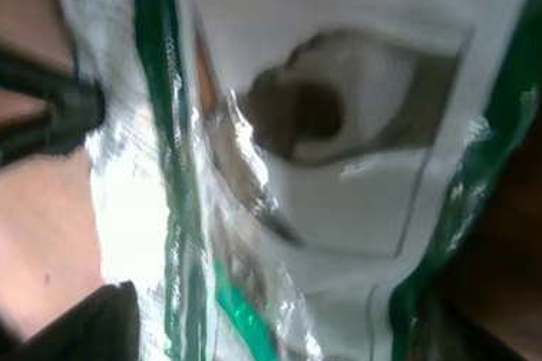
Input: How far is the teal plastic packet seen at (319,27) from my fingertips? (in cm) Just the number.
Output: 5.8
